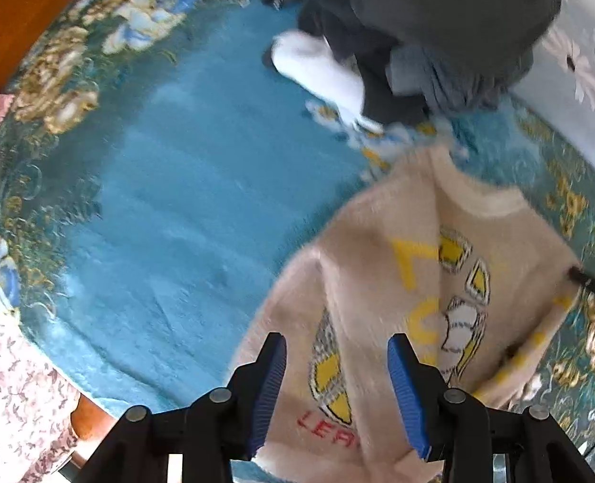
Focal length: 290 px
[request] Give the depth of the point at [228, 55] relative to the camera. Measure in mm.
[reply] Somewhere near 322 mm.
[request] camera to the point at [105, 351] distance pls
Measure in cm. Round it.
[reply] 28 cm from the camera.
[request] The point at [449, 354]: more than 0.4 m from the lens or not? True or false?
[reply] false
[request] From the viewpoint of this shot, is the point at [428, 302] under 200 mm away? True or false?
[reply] false
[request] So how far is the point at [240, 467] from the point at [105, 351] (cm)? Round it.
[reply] roughly 21 cm
